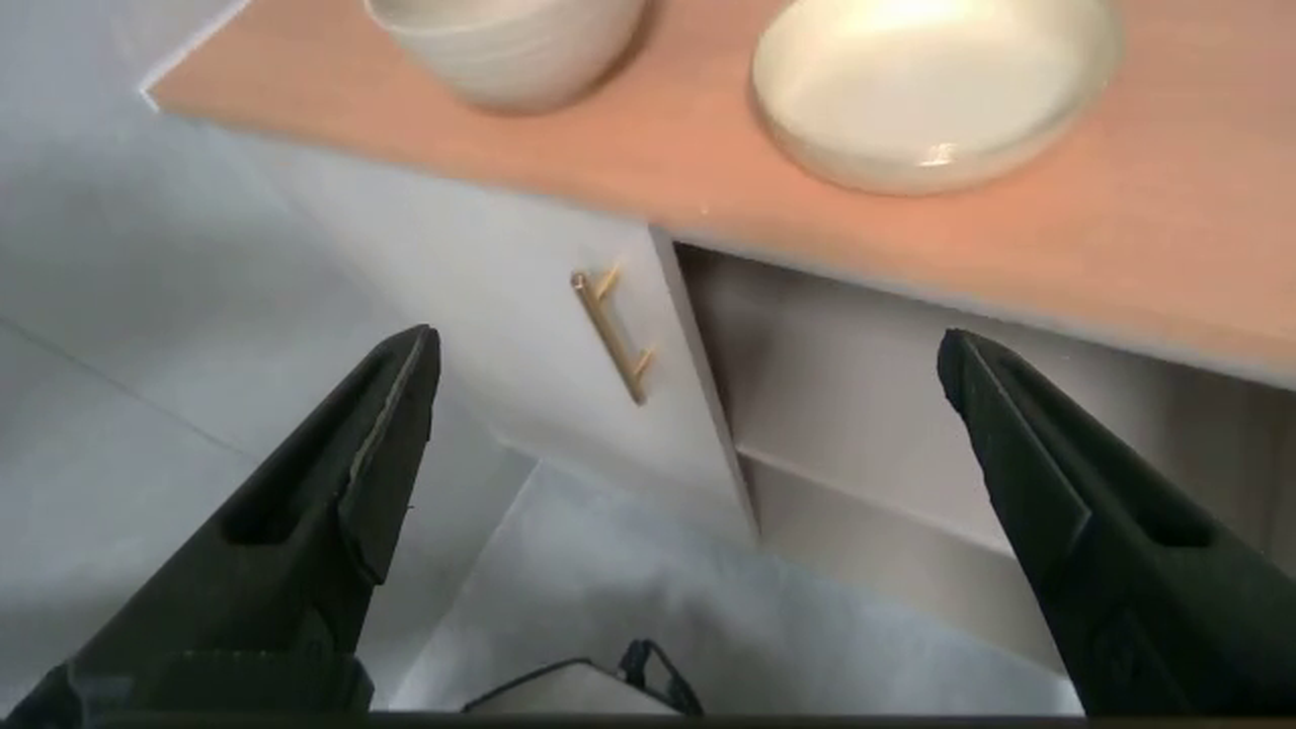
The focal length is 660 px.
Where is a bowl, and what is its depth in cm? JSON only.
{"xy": [920, 92], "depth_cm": 29.8}
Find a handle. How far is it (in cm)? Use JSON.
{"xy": [592, 292], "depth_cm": 42.8}
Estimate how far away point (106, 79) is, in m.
0.49
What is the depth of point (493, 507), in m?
1.08
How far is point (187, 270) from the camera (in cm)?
59.2
